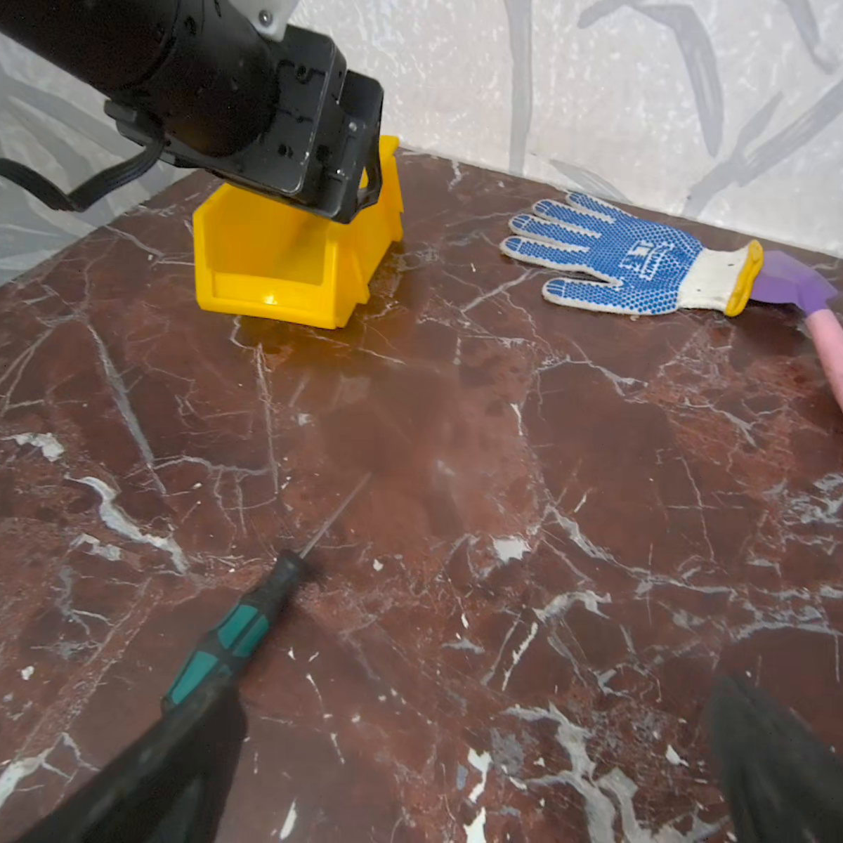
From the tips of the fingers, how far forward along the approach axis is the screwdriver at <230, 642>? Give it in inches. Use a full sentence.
Looking down the gripper's axis, the fingertips are behind the screwdriver at <230, 642> by 3.9 inches.
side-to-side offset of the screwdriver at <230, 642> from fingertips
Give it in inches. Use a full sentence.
The left-right offset of the screwdriver at <230, 642> with respect to the end effector is 4.7 inches to the left.
